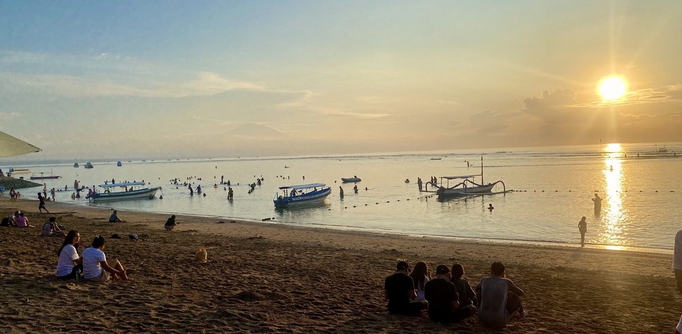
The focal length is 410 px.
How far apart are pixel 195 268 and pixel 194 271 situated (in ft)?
1.78

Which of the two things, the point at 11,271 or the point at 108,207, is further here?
the point at 108,207

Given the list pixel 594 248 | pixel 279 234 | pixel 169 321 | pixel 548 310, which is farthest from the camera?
pixel 279 234

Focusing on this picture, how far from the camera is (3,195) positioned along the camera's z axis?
6397 cm

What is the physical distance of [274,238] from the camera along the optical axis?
24.4m

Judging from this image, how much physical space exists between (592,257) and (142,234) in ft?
71.1

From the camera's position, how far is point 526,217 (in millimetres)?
36562

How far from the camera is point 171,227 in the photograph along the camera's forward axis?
2519 centimetres

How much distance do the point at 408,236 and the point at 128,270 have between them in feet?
63.8

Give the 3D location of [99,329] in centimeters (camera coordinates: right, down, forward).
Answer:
(-392, 263, 667)

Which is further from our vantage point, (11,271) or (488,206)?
(488,206)

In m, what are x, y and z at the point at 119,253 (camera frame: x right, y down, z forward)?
(-7.76, 3.03, 14.38)

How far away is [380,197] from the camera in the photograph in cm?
6003

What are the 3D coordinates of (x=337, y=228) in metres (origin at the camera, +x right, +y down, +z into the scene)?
(-0.30, 5.01, 33.41)

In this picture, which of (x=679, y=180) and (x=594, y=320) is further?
(x=679, y=180)

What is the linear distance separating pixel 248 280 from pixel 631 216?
35468 mm

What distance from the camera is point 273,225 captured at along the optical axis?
3316 centimetres

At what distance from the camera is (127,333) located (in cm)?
656

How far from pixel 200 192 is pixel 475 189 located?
1820 inches

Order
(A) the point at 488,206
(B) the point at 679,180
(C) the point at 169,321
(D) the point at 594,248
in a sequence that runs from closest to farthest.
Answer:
(C) the point at 169,321 < (D) the point at 594,248 < (A) the point at 488,206 < (B) the point at 679,180

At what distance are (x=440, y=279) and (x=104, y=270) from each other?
768 cm

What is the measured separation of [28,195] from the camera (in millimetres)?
68062

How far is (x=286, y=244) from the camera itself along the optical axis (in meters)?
20.3
